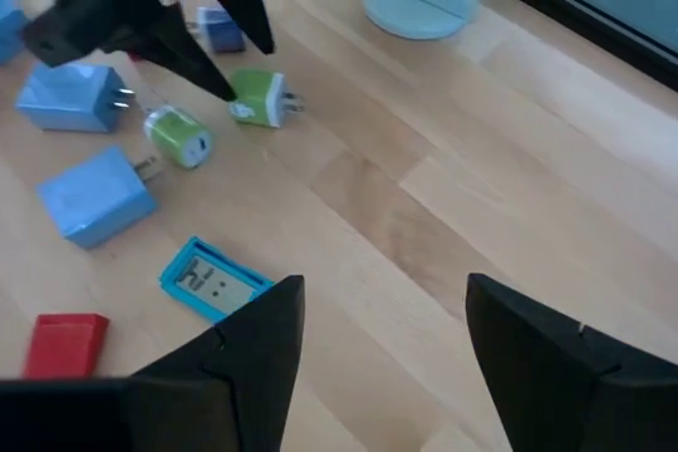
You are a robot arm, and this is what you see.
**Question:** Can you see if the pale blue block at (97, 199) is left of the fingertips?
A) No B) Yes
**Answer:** B

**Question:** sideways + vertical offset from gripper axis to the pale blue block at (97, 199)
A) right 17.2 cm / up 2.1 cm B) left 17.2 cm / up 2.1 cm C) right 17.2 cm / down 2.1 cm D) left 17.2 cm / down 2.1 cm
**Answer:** D

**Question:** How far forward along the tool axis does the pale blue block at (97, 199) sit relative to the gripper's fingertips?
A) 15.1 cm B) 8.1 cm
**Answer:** A

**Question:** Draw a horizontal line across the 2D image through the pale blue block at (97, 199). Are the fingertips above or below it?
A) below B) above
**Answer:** A

